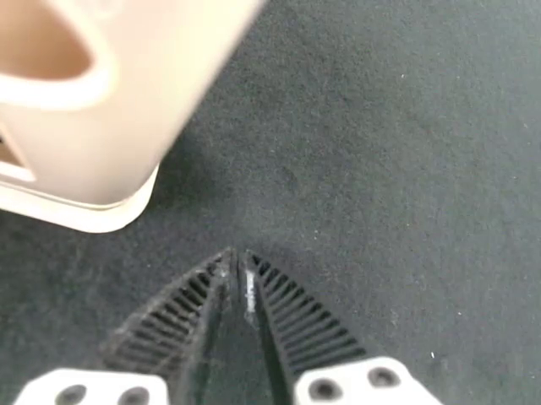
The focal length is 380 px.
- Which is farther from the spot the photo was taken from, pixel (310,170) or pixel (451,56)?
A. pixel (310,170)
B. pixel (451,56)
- B. pixel (451,56)
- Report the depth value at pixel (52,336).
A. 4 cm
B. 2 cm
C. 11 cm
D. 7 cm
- C. 11 cm
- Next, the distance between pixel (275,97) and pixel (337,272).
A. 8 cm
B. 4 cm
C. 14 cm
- A. 8 cm
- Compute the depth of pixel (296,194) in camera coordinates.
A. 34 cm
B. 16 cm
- B. 16 cm
